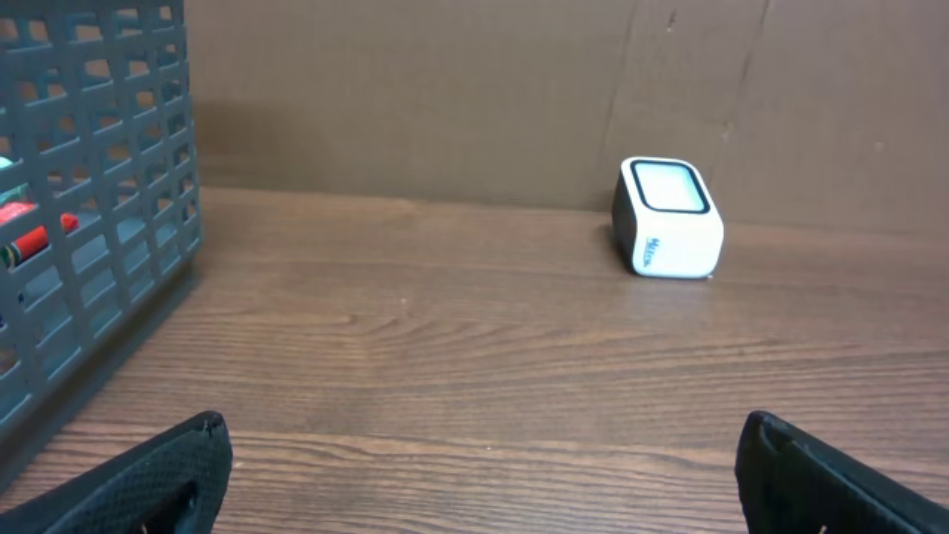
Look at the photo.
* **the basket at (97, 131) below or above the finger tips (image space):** above
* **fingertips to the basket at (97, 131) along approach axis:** 21.1 cm
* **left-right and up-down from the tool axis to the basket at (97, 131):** left by 21.9 cm, up by 2.2 cm
